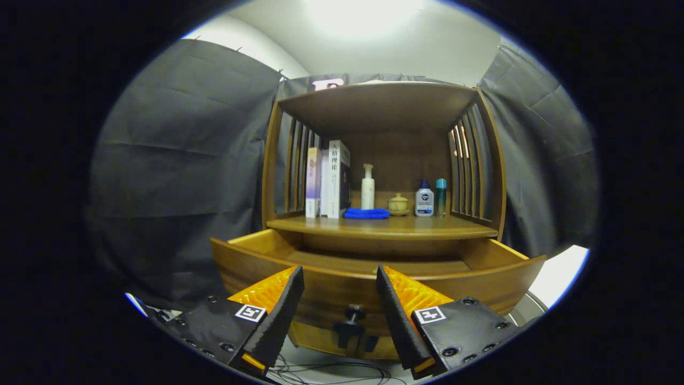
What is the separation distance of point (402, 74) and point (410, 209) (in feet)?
4.833

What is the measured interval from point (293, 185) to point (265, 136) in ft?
2.607

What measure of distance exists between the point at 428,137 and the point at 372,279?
26.81 inches

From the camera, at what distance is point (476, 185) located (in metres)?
0.386

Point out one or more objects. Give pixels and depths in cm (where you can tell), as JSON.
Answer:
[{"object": "small lidded pot", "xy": [398, 205], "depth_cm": 56.8}, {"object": "drawer", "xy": [370, 284], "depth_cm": 15.8}, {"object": "dark knob", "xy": [354, 312]}, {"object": "blue cloth", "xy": [366, 213], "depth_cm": 52.7}, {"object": "white bottle", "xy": [424, 199], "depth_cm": 54.6}, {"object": "pump bottle", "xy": [367, 186], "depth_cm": 58.5}]

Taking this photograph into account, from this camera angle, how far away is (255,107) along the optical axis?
100.1 centimetres

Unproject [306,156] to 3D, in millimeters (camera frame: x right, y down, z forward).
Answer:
(-139, -176, 592)

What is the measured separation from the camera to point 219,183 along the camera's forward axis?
31.33 inches

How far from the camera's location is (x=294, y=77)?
160.5cm

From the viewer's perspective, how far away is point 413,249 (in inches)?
17.94

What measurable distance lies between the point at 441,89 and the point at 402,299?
1.614 feet

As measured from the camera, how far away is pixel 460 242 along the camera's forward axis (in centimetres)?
41.1

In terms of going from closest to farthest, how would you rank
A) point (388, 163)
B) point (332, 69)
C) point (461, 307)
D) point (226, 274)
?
1. point (461, 307)
2. point (226, 274)
3. point (388, 163)
4. point (332, 69)

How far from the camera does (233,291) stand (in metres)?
0.233

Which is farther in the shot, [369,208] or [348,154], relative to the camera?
[348,154]

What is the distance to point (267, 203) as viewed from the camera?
1.351ft

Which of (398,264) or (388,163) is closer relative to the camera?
(398,264)

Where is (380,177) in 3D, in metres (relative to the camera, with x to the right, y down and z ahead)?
(0.137, -0.099, 0.677)
